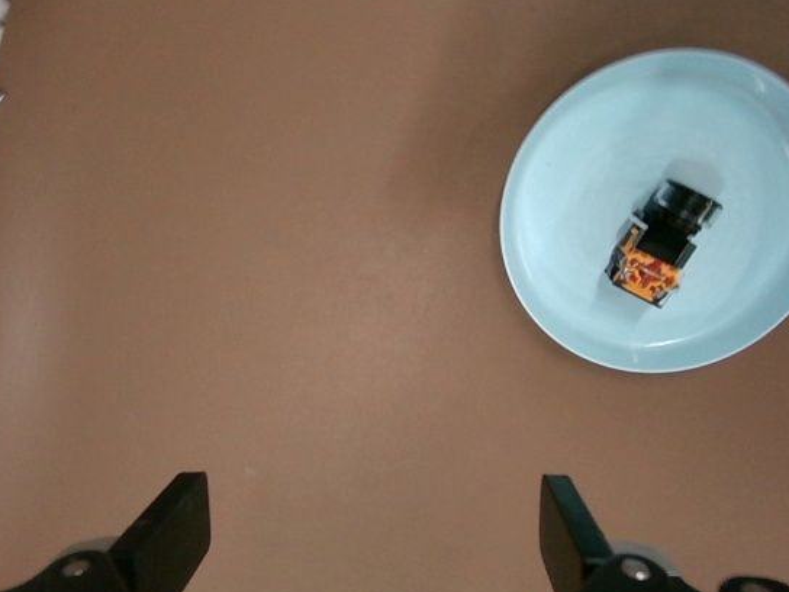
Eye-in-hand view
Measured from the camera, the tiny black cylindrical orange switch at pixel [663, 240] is 31 cm away.
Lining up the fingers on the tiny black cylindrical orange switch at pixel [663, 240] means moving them 15 cm to the right and 8 cm up.
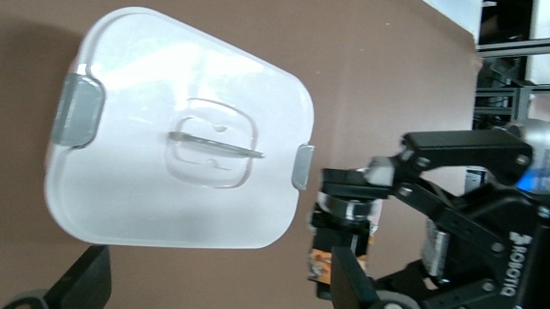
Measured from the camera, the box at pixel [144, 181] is 38 cm away.
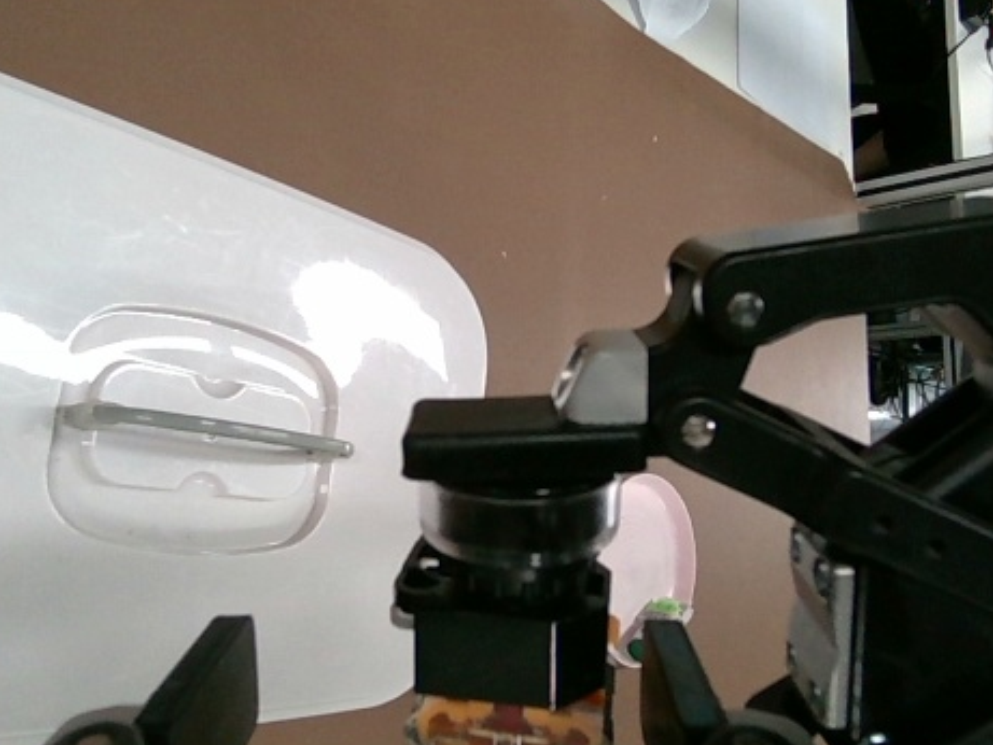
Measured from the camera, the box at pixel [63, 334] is 30 cm away.
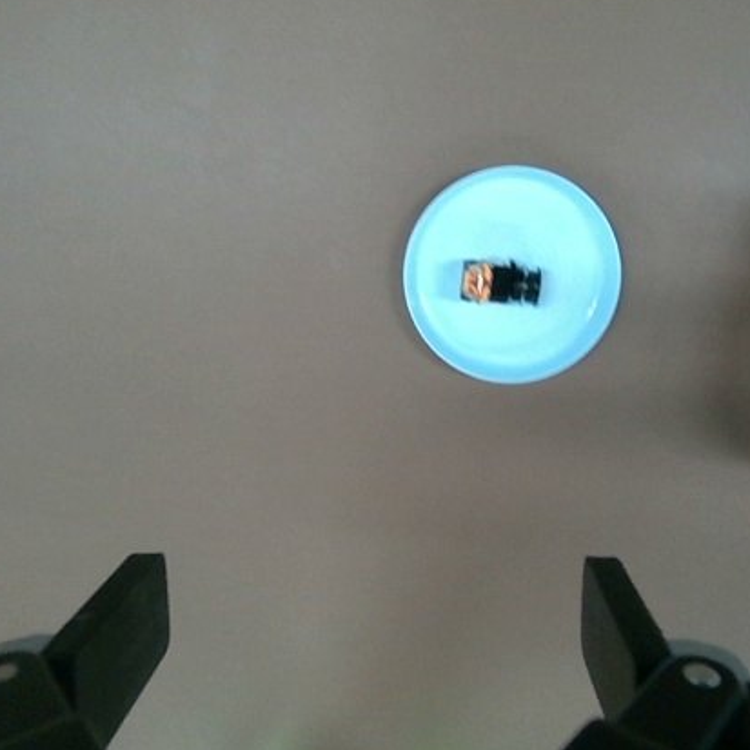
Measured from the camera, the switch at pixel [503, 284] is 59 cm away.
